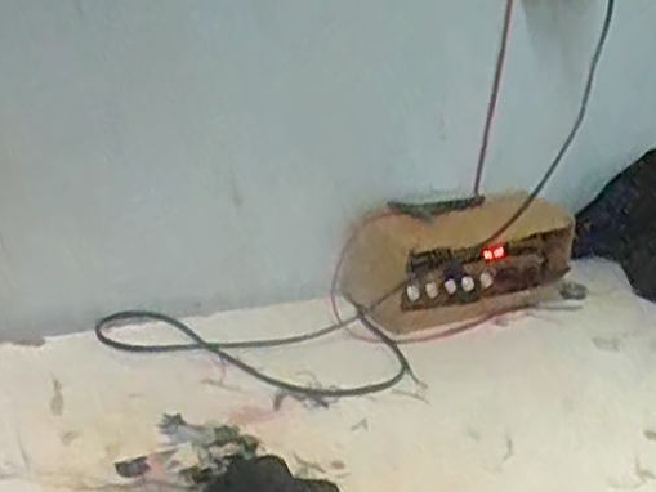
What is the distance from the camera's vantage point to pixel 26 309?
785mm

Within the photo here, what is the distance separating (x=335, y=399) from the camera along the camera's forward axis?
2.084ft

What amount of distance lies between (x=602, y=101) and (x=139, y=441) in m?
0.478

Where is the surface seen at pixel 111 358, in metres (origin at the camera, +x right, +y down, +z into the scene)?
(-0.154, 0.080, 0.664)

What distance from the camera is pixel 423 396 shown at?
2.150 ft

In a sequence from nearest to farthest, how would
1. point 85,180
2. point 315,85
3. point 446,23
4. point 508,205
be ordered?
point 85,180
point 315,85
point 446,23
point 508,205

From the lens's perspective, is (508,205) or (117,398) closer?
(117,398)

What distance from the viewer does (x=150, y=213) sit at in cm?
66.4

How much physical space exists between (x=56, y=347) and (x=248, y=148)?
0.659ft

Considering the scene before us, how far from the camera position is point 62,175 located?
0.548m

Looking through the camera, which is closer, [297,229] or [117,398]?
[117,398]

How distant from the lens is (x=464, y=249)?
750 millimetres

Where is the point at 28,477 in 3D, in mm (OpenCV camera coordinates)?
(-175, 135, 546)

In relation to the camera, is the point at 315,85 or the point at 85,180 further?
the point at 315,85

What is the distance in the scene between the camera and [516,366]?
28.00 inches

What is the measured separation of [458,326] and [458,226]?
0.082 metres

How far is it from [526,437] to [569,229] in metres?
0.237

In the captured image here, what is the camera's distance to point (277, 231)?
0.778 metres

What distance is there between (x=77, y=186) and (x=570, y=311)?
43.5 cm

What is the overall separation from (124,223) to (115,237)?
26mm

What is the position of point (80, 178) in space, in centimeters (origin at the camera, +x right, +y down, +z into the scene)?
(-14.8, -4.1, 56.0)

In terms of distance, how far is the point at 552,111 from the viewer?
787mm

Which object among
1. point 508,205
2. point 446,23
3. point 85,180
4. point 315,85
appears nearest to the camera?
point 85,180
